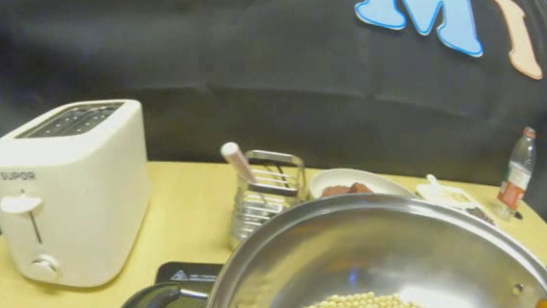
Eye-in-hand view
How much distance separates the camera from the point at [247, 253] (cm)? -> 17.0 centimetres.
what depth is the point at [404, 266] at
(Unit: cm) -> 24.9 centimetres.
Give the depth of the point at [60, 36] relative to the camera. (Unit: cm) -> 43.2 centimetres.
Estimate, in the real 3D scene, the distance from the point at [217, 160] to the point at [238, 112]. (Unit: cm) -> 11.3 centimetres.
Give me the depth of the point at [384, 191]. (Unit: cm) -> 56.3 centimetres.
